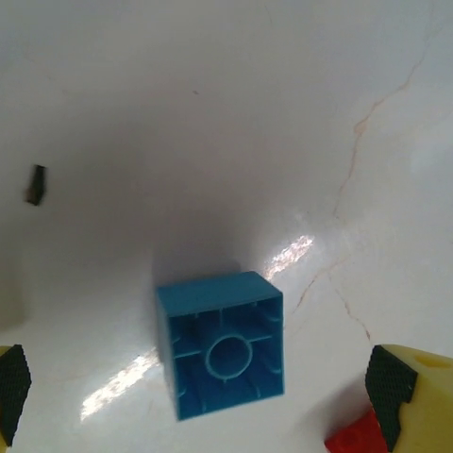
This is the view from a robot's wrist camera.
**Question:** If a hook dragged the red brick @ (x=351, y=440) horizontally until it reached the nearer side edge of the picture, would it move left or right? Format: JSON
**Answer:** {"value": "right"}

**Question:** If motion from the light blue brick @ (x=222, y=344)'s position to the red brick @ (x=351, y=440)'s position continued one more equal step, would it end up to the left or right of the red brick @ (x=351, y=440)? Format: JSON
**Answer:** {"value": "right"}

